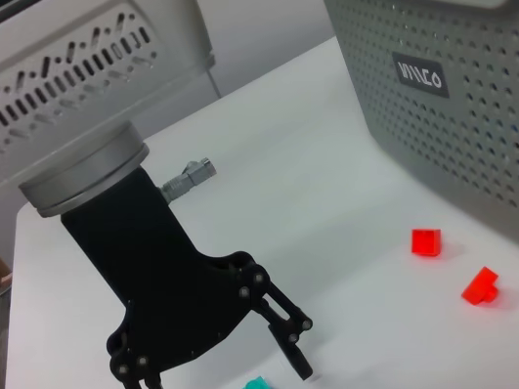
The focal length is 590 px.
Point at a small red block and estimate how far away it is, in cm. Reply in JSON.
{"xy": [426, 240], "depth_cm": 38.0}
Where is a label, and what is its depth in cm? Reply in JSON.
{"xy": [417, 72], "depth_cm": 34.8}
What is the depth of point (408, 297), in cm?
36.0
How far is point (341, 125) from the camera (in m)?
0.57
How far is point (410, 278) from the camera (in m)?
0.37
